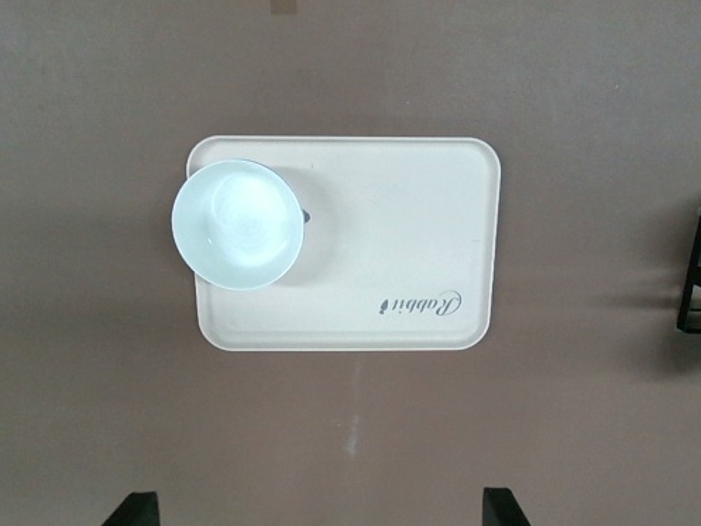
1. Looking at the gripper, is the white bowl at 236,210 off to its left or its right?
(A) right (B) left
B
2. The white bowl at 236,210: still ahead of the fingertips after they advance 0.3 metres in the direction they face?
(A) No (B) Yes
B
